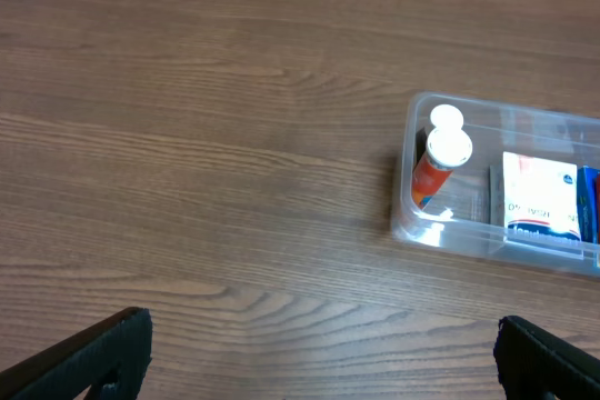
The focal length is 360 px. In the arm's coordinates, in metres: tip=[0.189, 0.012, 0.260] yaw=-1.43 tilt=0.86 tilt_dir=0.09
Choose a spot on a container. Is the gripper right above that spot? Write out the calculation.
Container: pixel (448, 227)
Spot straight below the gripper: (302, 346)
Offset right in the picture ~ 0.119 m
Offset up in the picture ~ 0.093 m
Picture right, in the arm's axes = (cos(yaw), sin(yaw)) = (cos(-1.43), sin(-1.43)) = (0.140, -0.990)
Picture up, in the arm's axes = (-sin(yaw), cos(yaw)) = (0.990, 0.140)
Move = offset right * picture right + offset up * picture up = 0.119 * (0.140, -0.990) + 0.093 * (0.990, 0.140) = (0.109, -0.105) m
Target = tip + move = (0.189, 0.012) + (0.109, -0.105) = (0.298, -0.093) m
Distance to move = sqrt(0.109**2 + (-0.105)**2) = 0.151 m
Lined up (within 0.02 m)? 0.151 >= 0.02, so no
